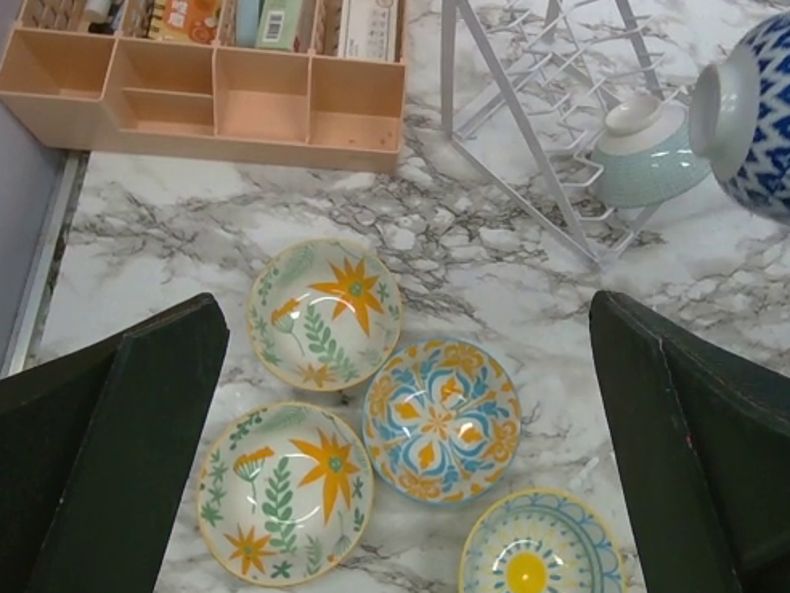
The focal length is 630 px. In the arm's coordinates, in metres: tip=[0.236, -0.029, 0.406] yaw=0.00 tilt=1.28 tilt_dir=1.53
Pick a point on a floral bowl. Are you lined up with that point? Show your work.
Floral bowl: at (283, 498)
Going straight down, the gripper lands at: (372, 434)
Error right in the picture ≈ -0.065 m
Error up in the picture ≈ -0.044 m
Picture right, in the arm's axes = (cos(yaw), sin(yaw)) = (cos(0.00), sin(0.00)) = (1.000, 0.000)
Picture up, in the arm's axes = (-sin(yaw), cos(yaw)) = (0.000, 1.000)
Move = error right × picture right + error up × picture up = -0.065 × (1.000, 0.000) + (-0.044) × (0.000, 1.000) = (-0.065, -0.044) m
New position = tip + move = (0.236, -0.029) + (-0.065, -0.044) = (0.171, -0.073) m
Distance to move = √((-0.065)² + (-0.044)²) = 0.078 m
Lined up (within 0.02 m)? 0.078 ≥ 0.02, so no
